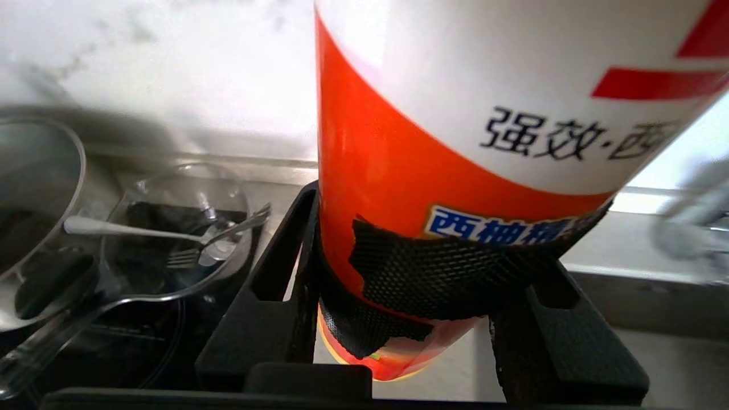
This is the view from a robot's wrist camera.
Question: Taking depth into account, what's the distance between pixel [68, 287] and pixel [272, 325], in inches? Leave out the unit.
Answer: 15.3

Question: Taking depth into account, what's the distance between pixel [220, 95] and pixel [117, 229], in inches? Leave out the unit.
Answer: 7.7

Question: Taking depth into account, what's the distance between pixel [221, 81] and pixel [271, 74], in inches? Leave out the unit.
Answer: 2.4

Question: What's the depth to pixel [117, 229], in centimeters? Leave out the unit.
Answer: 42.4

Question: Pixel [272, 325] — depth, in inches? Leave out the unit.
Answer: 3.2

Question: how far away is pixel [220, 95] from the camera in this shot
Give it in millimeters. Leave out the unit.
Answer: 419

